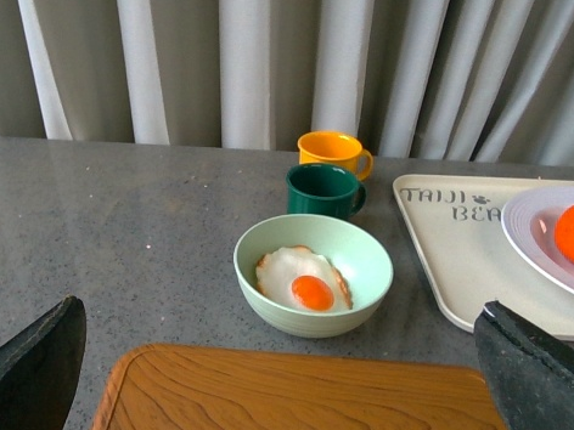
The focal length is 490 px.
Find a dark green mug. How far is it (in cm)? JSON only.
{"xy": [335, 184], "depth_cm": 52.3}
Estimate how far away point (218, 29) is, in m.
0.649
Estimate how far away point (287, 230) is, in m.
0.464
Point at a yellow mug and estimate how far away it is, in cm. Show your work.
Location: (332, 147)
Endpoints: (298, 141), (373, 162)
Size in pixels = √((373 - 298)² + (162 - 141)²) = 78 px
Physical size ≈ 9.9 cm
Depth = focal length × physical size / size in pixels = 490 × 9.9 / 78 = 62.2 cm
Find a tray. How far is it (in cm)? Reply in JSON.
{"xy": [472, 265], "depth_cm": 48.6}
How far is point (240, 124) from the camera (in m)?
0.694
